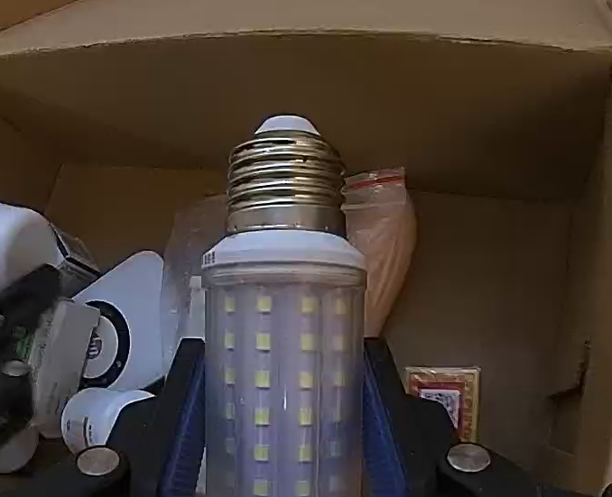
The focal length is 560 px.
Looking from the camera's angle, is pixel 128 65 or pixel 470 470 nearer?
pixel 470 470

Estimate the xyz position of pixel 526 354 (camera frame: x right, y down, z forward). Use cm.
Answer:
(8.3, 4.1, 19.6)

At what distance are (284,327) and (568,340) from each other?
11.4 cm

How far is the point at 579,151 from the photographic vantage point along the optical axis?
166 mm

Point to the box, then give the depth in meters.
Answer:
(277, 94), 0.182 meters

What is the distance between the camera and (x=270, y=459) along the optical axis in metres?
0.102

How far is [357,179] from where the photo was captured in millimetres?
214

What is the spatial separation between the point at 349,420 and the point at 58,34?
0.629 feet

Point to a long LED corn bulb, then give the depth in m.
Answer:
(282, 418), 0.104 m

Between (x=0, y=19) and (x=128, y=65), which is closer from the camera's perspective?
(x=128, y=65)

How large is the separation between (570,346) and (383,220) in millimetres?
84

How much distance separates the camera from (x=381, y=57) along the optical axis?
15.1cm

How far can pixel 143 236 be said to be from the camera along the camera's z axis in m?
0.261

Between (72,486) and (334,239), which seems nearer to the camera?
(72,486)

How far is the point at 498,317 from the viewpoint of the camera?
0.204m

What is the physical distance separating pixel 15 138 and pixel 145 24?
0.124m

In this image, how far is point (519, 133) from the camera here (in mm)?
167

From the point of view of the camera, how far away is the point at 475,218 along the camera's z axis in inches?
8.61

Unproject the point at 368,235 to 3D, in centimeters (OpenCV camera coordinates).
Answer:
(2.4, -0.5, 20.9)
